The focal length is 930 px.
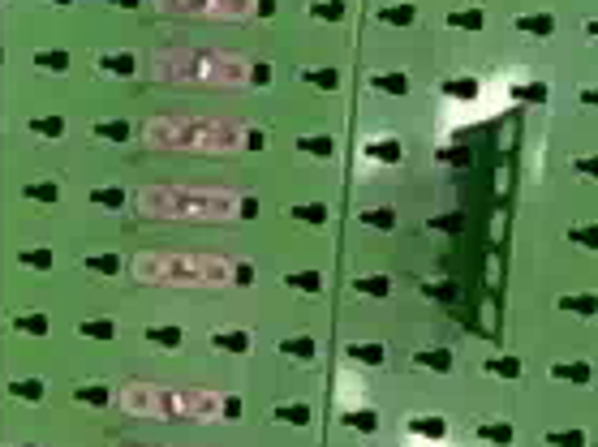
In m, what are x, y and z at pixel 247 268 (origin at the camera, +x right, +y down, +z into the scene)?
(-0.042, 0.035, 0.715)

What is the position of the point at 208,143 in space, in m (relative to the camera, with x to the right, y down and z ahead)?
(-0.069, -0.059, 0.696)

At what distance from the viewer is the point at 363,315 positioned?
0.71m

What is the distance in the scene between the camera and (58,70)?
68.3cm

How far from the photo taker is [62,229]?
2.234 feet

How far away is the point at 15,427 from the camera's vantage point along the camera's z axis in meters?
0.67

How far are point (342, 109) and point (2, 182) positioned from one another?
0.848 ft

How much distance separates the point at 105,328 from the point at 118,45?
0.22 metres

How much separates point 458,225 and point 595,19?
0.578 feet

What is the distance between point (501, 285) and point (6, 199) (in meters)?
0.36

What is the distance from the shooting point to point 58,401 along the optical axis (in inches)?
26.70

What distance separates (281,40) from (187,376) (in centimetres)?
25.9

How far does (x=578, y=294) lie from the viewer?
729mm

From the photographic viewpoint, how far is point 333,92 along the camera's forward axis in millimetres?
708

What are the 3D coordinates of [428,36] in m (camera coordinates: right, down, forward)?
(0.089, -0.136, 0.719)

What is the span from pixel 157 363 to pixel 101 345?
0.04 m

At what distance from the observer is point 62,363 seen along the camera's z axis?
26.73 inches

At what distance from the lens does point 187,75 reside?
0.69 metres
